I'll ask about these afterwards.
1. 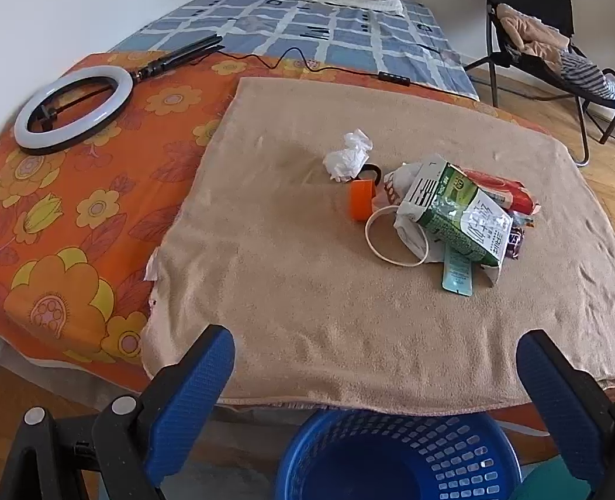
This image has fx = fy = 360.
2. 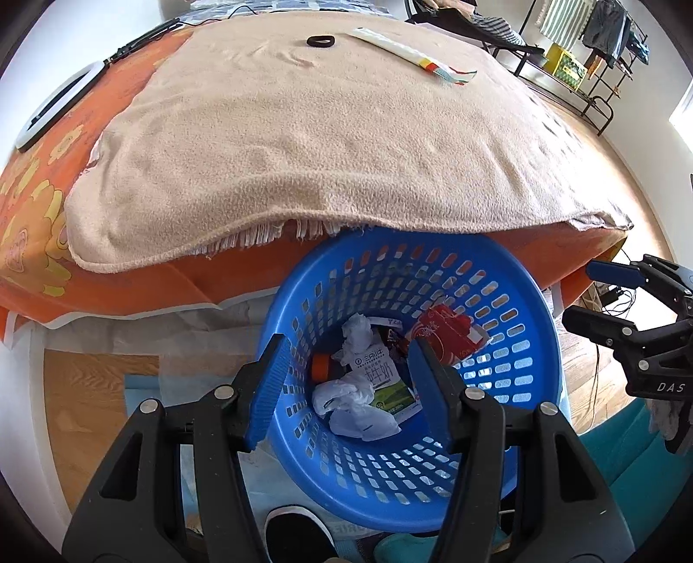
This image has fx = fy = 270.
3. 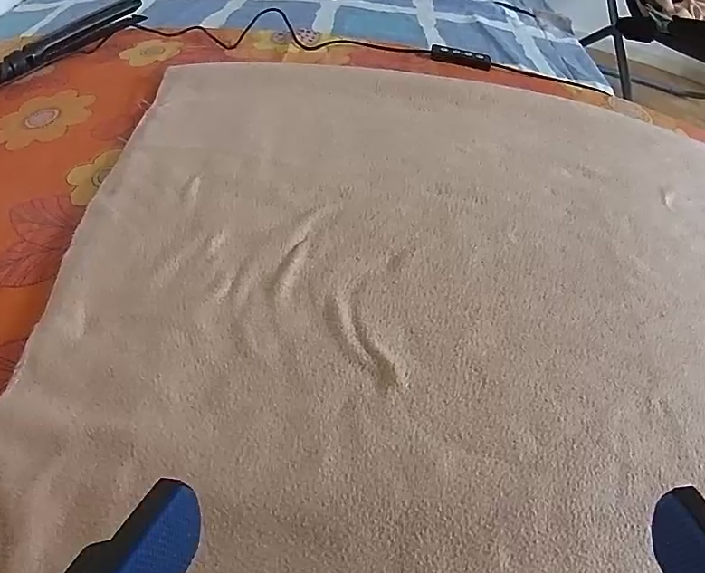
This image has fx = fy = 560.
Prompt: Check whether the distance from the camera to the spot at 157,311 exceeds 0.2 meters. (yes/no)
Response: Yes

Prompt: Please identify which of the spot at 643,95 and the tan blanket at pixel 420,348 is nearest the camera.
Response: The tan blanket at pixel 420,348 is in front.

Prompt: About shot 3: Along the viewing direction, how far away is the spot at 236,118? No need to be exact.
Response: Estimated at 0.42 meters.

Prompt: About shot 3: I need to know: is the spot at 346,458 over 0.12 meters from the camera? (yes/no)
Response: Yes

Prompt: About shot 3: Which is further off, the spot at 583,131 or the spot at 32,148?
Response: Farther: the spot at 583,131

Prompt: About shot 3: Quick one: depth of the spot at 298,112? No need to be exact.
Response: Roughly 0.43 meters.

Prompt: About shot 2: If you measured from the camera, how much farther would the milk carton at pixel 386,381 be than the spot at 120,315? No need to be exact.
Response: Just about 0.11 meters.

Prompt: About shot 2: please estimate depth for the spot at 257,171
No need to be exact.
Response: Its depth is about 0.13 meters.

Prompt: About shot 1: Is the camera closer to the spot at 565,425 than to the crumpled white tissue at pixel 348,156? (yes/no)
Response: Yes

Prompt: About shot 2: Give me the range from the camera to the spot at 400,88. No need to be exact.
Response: It's roughly 0.20 meters from the lens.

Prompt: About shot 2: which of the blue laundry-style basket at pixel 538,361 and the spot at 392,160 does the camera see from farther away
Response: The blue laundry-style basket at pixel 538,361 is more distant.

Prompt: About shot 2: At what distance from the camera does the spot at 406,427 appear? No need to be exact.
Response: Somewhere near 0.33 meters.

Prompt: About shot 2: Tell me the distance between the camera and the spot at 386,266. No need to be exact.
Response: I'd estimate 0.27 meters.

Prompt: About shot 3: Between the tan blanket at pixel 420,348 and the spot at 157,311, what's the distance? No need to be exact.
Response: ~0.14 meters

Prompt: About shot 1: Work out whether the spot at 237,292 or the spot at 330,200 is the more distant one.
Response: the spot at 330,200

